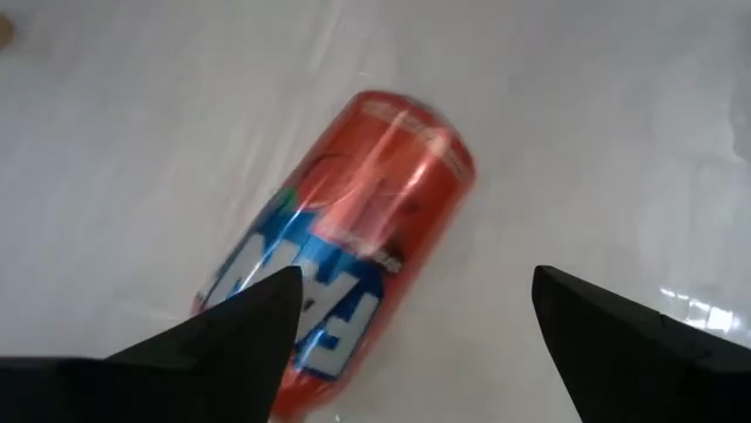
> What would it take, sideways and vertically, for the arm to point at the red canned beverage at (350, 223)? I need it in inches.
Left: 0.8 in / up: 0.2 in.
> Camera distance of the red canned beverage? I need it in inches.
5.3 in.
